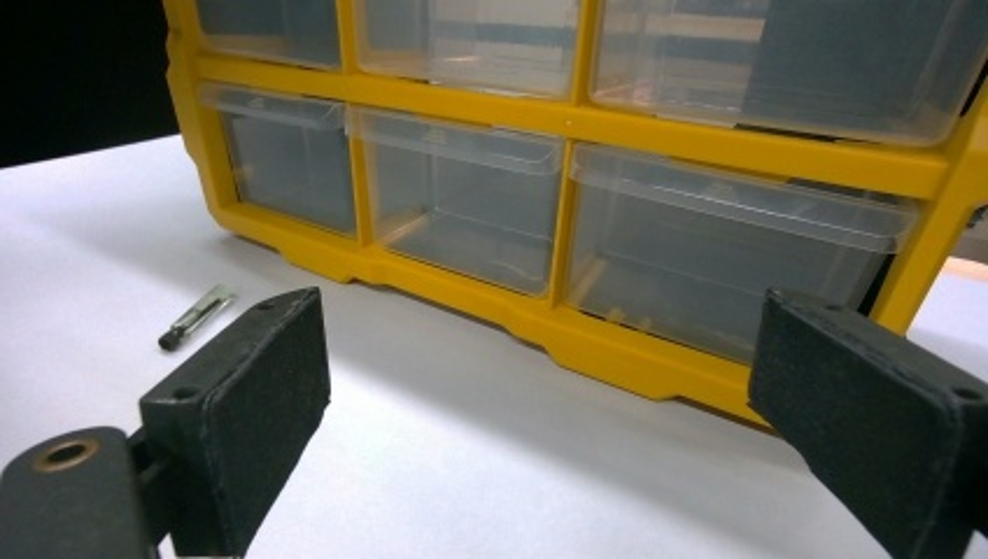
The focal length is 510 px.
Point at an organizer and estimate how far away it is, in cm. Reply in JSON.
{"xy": [455, 166], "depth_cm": 24.7}
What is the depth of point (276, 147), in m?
0.308
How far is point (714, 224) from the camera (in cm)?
19.7
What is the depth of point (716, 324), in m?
0.216
